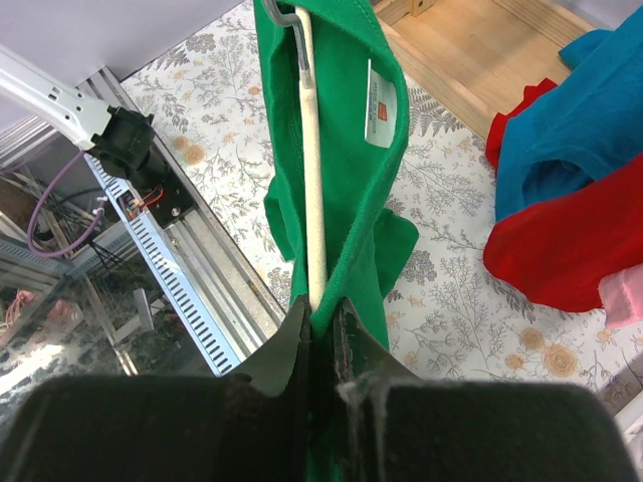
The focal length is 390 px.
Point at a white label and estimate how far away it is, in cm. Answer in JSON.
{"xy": [380, 99], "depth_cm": 15.9}
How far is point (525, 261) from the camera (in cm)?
40.5
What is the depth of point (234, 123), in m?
0.704
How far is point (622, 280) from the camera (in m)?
0.293
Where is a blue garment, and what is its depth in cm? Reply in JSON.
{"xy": [579, 133], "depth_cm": 31.7}
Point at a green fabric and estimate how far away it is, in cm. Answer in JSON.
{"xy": [343, 49], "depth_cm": 16.0}
